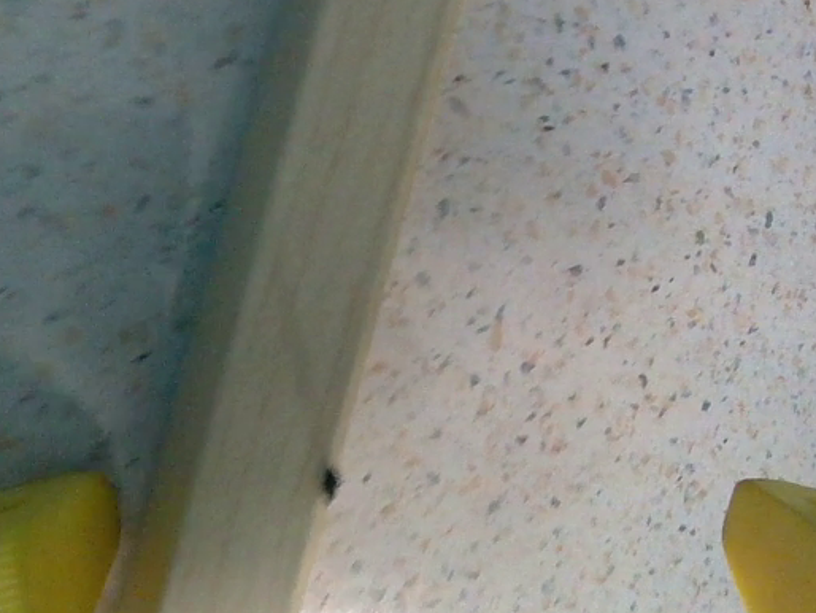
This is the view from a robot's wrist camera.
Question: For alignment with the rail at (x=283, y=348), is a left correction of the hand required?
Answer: Yes.

